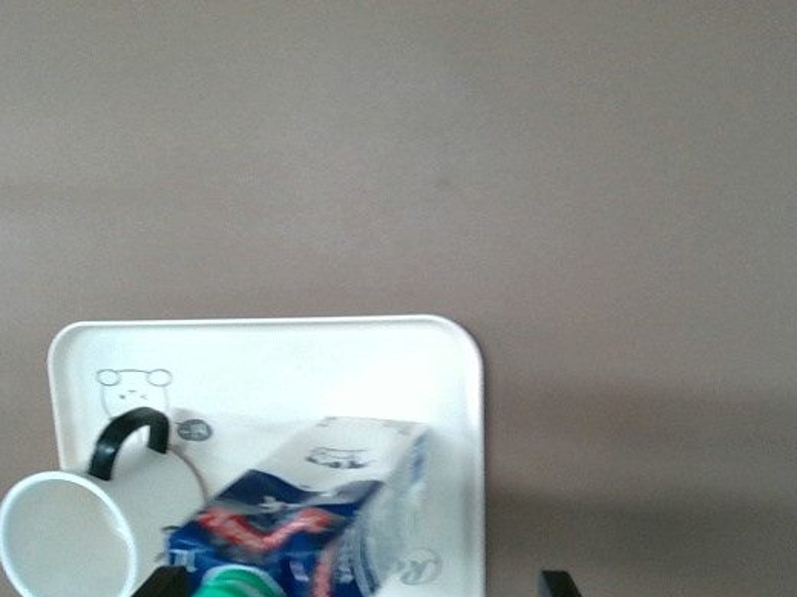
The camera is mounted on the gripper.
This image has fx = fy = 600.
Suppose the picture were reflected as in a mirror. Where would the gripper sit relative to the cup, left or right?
left
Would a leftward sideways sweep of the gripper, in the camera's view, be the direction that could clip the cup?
yes
